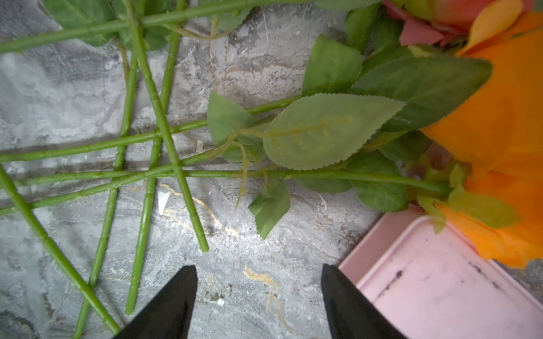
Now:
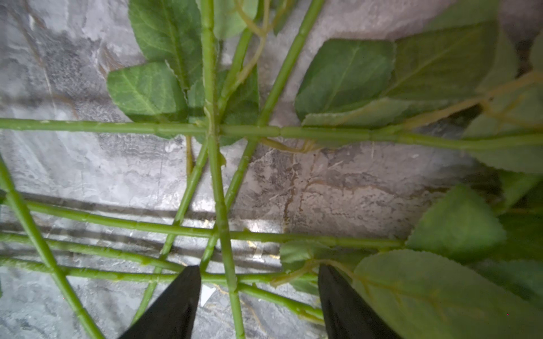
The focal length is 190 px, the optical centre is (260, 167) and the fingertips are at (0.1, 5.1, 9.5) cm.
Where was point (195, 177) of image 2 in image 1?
[132, 80]
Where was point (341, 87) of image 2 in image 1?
out of view
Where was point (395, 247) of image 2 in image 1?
[295, 100]
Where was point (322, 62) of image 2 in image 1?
out of view
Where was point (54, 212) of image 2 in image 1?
[13, 157]
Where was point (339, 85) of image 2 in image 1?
out of view
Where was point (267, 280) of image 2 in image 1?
[204, 156]
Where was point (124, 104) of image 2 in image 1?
[59, 16]
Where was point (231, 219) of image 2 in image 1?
[169, 117]
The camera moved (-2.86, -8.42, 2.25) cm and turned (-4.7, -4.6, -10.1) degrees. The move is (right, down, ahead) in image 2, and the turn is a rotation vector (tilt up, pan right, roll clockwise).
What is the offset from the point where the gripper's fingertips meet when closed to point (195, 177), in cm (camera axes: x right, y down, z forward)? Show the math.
Same point in image 1: (132, 80)
Lens distortion: small
Without the rotation = (132, 80) rotated by (4.7, 4.6, 10.1) degrees = (166, 45)
Disparity in y = 45 - 177 = -132 px
Pixels from centre = 45 - 167 = -122 px
Depth = (focal length · move down - pixels from centre · move ahead) / disparity = (190 · (-8.42) - (-122) · 2.25) / (-132) = (-1599.8 - (-274.5)) / (-132) = -1325.3 / (-132) = 10.0 cm
Right of the camera = (x - centre x) · depth / focal length = (195 - 260) · 10.0 / 190 = -3.4 cm
Down from the camera = (y - centre y) · depth / focal length = (177 - 167) · 10.0 / 190 = 0.5 cm
From the fingertips = (right, down, depth) - fingertips = (-3.4, 0.5, 10.0) - (0.1, 5.1, 9.5) = (-3.5, -4.6, 0.5) cm
Is that point where the fingertips would close? no
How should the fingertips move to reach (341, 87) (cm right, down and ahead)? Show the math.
Same point in image 1: out of view, so can't triangulate
Depth ≈ 8.0 cm
Right of the camera ≈ 3.4 cm
Down from the camera ≈ -3.1 cm
From the fingertips = (right, down, depth) - fingertips = (3.4, -3.1, 8.0) - (0.1, 5.1, 9.5) = (3.3, -8.2, -1.5) cm
Is that point where the fingertips would close? no
